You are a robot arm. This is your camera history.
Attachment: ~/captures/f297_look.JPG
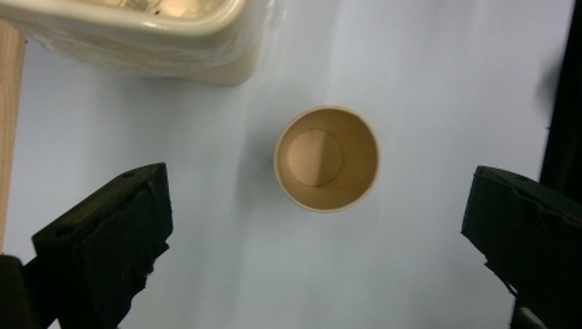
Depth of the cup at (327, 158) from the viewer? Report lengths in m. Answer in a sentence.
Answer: The depth at the cup at (327, 158) is 0.287 metres.
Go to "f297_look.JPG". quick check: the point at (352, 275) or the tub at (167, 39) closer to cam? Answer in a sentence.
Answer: Looking at the point at (352, 275) and the tub at (167, 39), what sits nearer the lens is the tub at (167, 39).
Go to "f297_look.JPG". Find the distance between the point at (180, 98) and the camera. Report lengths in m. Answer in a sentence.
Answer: The distance from the camera to the point at (180, 98) comes out to 0.280 metres.
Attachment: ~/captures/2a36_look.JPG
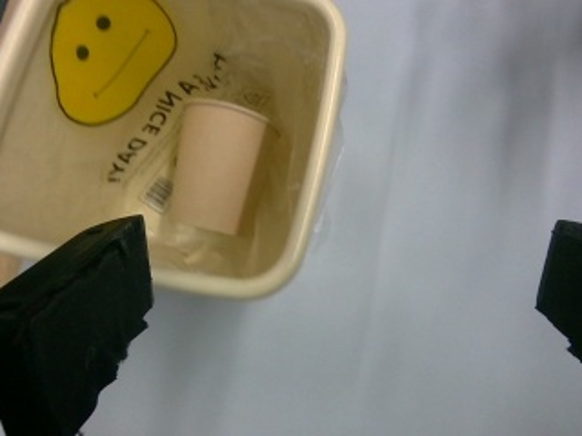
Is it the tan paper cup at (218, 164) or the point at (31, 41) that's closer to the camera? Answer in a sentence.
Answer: The tan paper cup at (218, 164) and the point at (31, 41) differ in depth, and the closer of them is the point at (31, 41).
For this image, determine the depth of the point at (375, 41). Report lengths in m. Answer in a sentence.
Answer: The z-distance from the camera to the point at (375, 41) is 0.348 metres.
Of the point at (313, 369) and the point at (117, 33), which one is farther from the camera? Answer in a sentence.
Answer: Measured from the camera, the farther of the point at (117, 33) and the point at (313, 369) is the point at (313, 369).
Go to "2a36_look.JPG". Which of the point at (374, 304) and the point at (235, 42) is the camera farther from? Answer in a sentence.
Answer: In terms of distance to the camera, between the point at (374, 304) and the point at (235, 42) the larger belongs to the point at (374, 304).
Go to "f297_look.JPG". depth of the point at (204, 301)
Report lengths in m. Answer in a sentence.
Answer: The distance between the lens and the point at (204, 301) is 0.290 metres.
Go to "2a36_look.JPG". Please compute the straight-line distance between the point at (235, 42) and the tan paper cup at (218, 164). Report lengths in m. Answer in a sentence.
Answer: In the real scene, the point at (235, 42) and the tan paper cup at (218, 164) are separated by 0.075 metres, point to point.
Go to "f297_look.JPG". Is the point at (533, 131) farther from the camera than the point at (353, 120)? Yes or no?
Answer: yes
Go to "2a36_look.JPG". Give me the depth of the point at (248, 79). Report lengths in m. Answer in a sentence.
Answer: The point at (248, 79) is at a depth of 0.269 metres.
